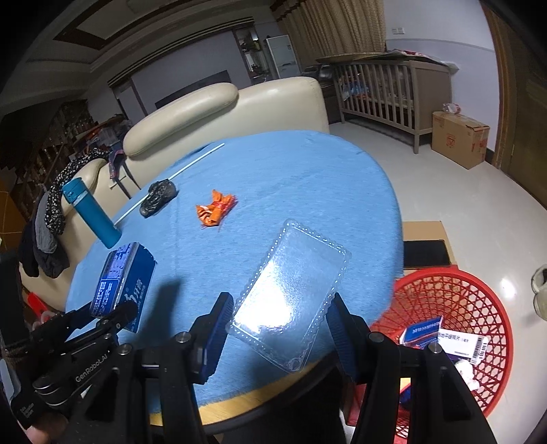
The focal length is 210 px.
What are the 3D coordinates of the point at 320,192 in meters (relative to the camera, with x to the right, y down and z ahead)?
(0.074, -0.080, 0.340)

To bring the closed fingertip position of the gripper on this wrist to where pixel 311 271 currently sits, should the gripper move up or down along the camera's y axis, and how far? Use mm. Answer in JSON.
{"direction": "up", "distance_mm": 20}

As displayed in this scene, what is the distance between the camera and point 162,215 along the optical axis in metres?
0.464

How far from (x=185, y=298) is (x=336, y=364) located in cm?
20.9

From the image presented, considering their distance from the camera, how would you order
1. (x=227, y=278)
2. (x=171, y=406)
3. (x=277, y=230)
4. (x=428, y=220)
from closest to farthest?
(x=171, y=406) → (x=227, y=278) → (x=277, y=230) → (x=428, y=220)

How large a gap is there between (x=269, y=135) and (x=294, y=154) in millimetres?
232

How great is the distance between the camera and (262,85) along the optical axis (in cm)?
71.6

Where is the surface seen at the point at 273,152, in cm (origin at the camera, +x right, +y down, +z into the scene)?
(-0.7, -23.3, 52.3)

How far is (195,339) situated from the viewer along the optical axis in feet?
0.239

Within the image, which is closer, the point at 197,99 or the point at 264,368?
the point at 264,368

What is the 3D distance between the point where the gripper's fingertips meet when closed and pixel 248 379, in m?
0.111

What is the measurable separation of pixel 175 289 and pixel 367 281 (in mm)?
259

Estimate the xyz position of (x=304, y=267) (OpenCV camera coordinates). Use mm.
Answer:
(16, 15, 113)

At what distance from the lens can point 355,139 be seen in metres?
1.899

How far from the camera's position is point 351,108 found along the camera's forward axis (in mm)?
2004

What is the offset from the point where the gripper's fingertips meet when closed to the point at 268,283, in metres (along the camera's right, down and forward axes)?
(-0.005, -0.013, -0.019)

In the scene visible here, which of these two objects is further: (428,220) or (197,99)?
(428,220)

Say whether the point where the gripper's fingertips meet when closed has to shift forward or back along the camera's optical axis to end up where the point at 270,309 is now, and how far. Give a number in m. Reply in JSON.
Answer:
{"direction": "back", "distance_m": 0.025}

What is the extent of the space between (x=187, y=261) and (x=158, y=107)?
174.59 inches

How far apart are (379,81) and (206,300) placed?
2173mm

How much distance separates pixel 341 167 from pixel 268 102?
1.818 ft

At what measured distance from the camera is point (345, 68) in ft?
5.304

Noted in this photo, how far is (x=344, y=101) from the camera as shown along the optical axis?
2037 millimetres

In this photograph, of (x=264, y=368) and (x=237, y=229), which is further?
(x=237, y=229)

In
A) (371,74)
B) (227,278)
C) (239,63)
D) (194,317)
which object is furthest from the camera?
(239,63)

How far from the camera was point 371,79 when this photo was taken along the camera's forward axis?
141.7cm

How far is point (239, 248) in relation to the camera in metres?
0.301
